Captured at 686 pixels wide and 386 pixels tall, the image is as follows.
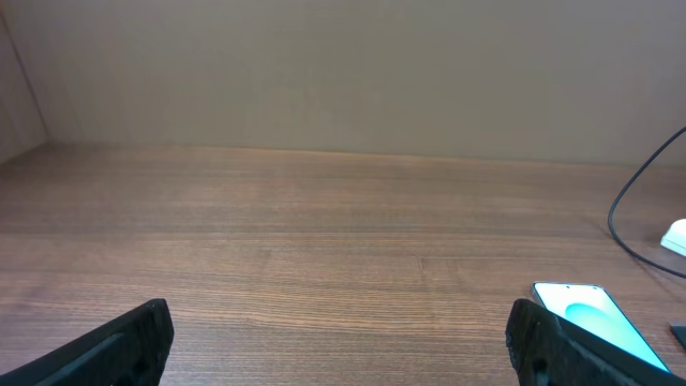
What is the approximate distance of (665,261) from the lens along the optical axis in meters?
0.396

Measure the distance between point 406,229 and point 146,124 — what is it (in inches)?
19.76

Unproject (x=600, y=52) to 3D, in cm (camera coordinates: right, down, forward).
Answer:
(40.6, -22.5, 54.3)

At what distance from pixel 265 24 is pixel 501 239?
1.512 feet

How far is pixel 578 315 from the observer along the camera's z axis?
309 mm

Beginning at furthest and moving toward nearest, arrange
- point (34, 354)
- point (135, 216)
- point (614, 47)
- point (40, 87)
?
point (40, 87)
point (614, 47)
point (135, 216)
point (34, 354)

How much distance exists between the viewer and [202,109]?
60.5cm

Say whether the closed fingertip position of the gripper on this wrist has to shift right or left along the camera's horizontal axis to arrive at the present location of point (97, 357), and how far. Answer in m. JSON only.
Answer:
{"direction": "left", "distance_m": 0.046}

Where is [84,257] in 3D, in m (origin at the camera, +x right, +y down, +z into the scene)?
(-0.276, 0.068, 0.365)

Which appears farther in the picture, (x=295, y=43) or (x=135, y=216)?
(x=295, y=43)

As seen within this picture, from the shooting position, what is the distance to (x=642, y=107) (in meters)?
0.586

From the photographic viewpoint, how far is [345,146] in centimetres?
63.2

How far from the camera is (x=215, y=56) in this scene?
56.1cm

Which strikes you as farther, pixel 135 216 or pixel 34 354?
pixel 135 216

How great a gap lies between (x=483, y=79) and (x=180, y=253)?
51.7 centimetres

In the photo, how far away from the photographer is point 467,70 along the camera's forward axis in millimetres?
562

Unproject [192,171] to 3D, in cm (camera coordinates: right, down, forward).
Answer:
(-23.9, -3.6, 54.7)

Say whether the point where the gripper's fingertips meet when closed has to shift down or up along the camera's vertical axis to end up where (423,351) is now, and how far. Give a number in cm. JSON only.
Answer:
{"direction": "down", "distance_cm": 9.5}

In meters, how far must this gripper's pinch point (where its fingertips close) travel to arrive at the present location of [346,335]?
0.217

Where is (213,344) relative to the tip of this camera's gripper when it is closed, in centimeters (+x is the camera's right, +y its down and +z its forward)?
(-10.4, 8.8, 18.5)

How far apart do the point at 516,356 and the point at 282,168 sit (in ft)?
1.651

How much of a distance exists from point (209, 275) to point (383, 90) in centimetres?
39.9

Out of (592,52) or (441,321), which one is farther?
(592,52)

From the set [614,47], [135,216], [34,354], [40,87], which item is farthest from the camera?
[40,87]

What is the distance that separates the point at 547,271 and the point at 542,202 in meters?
0.166

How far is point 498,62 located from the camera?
1.821 feet

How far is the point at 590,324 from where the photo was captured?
0.301 metres
